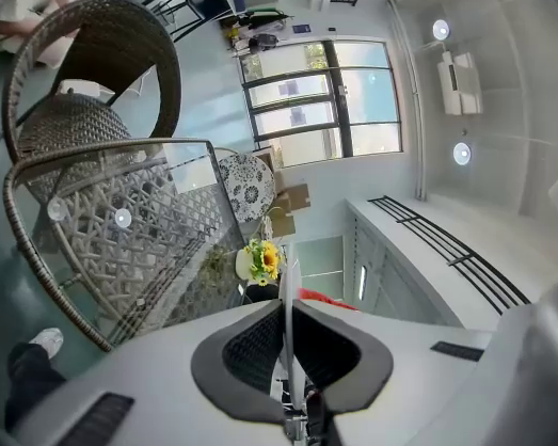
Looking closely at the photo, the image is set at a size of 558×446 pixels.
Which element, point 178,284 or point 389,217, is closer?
point 178,284

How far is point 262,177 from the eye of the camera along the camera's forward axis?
88.8 cm

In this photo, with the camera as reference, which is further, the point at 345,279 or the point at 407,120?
the point at 345,279

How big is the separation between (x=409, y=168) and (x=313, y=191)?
284.6 cm

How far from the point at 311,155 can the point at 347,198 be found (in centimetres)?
151.5

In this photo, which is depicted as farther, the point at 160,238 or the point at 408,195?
the point at 408,195

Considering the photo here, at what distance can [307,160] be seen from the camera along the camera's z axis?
4056 millimetres

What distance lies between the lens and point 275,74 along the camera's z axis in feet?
10.21

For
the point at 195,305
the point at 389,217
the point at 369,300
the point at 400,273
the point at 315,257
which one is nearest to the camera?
the point at 195,305

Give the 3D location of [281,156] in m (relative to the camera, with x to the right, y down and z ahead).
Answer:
(0.051, -1.758, 4.049)

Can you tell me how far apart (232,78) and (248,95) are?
82.8 cm

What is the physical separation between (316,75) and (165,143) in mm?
4586

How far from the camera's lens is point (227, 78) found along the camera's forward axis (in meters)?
2.43

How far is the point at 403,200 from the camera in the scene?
3.72 meters

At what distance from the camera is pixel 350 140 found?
3.72 metres

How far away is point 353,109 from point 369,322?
4784 mm

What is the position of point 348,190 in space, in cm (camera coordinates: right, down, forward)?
(182.7, -86.2, 399.4)

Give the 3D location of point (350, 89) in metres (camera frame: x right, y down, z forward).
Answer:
(1.766, -3.363, 3.120)

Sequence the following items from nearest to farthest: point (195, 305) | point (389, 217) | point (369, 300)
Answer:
point (195, 305) < point (389, 217) < point (369, 300)

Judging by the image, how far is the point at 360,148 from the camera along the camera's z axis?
3.79 metres

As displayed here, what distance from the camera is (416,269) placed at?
1621 millimetres

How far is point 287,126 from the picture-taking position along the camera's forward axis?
372.7cm

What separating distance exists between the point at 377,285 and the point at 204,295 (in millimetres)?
3864
